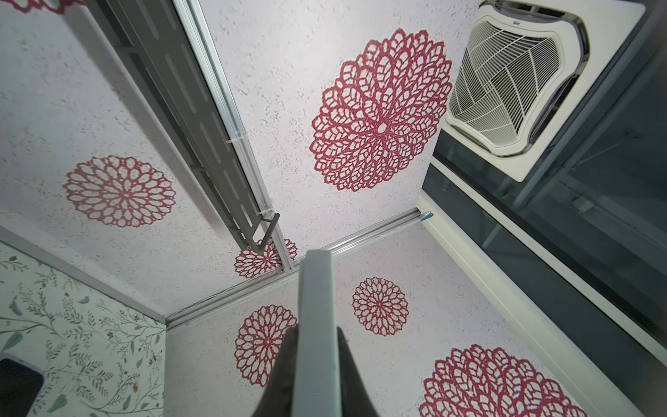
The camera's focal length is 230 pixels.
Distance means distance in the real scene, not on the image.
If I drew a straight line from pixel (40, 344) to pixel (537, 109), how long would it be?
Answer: 2.148m.
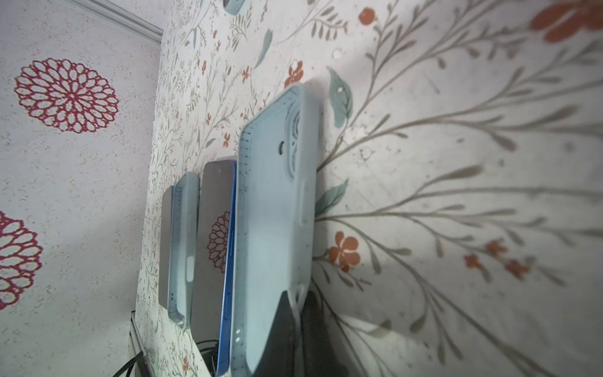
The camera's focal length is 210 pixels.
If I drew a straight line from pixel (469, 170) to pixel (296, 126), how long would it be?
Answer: 0.078m.
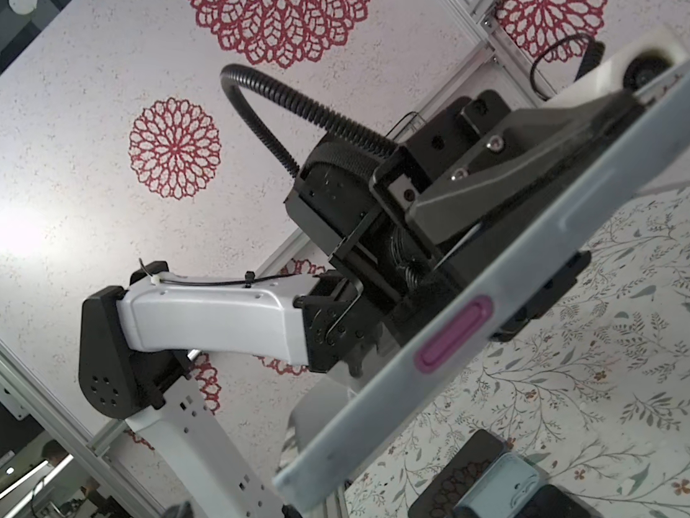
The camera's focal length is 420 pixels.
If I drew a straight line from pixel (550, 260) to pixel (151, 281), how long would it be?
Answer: 0.359m.
